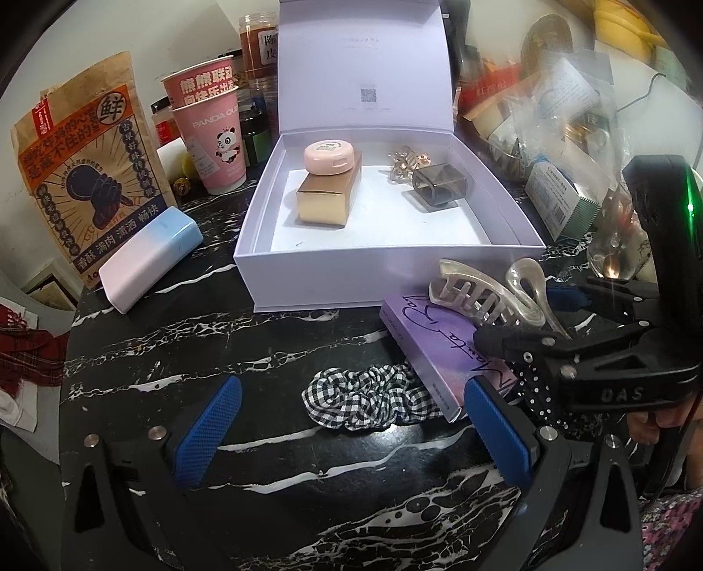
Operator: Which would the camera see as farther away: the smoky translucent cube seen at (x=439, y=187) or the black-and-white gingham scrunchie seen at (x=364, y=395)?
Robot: the smoky translucent cube
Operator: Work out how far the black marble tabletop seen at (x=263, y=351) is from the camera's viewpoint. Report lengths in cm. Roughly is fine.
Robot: approx. 18 cm
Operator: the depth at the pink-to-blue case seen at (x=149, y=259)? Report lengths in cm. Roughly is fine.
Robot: approx. 20 cm
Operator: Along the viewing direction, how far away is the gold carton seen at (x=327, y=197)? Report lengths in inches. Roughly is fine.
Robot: approx. 9 in
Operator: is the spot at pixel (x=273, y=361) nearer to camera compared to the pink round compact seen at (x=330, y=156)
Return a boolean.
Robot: true
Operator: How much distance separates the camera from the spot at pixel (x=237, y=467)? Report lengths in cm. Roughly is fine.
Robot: approx. 13 cm
